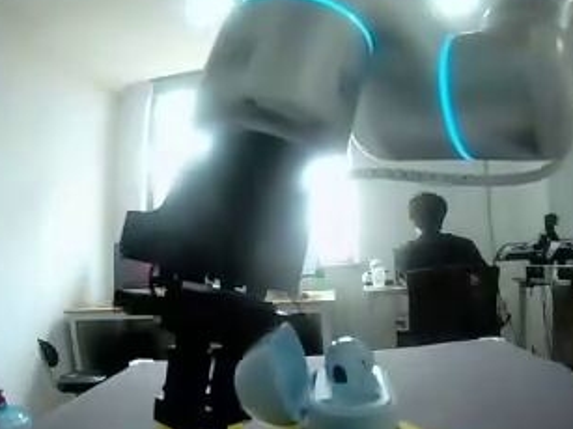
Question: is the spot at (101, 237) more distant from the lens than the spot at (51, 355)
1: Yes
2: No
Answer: 1

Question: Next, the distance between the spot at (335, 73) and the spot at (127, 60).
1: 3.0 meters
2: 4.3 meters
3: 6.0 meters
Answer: 1

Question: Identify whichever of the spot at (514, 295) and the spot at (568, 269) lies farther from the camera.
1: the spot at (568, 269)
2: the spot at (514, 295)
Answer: 2

